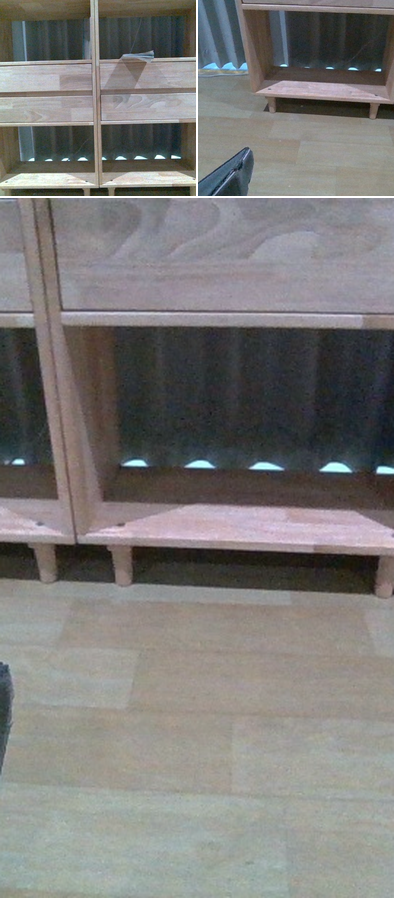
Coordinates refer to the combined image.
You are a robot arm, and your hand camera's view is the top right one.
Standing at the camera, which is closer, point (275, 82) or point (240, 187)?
point (240, 187)

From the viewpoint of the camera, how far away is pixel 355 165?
77.5 centimetres

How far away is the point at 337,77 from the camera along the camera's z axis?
1.100 metres

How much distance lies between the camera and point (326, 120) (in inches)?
39.53

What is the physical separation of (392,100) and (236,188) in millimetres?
919

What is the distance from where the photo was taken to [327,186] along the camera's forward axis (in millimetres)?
708

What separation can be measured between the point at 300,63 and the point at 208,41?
52.9 centimetres

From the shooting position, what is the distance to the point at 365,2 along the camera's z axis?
747 mm

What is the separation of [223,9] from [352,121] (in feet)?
2.746

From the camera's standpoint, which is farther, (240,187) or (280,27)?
(280,27)

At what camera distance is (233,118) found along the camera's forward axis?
1.054m

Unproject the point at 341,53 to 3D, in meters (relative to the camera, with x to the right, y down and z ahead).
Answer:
(0.234, -0.226, 1.175)

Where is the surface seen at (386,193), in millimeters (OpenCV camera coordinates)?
(275, 291, 667)

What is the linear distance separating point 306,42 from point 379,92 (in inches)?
17.97

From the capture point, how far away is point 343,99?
0.945 meters

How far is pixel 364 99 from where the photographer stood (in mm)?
926

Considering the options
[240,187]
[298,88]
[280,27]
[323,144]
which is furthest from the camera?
[280,27]
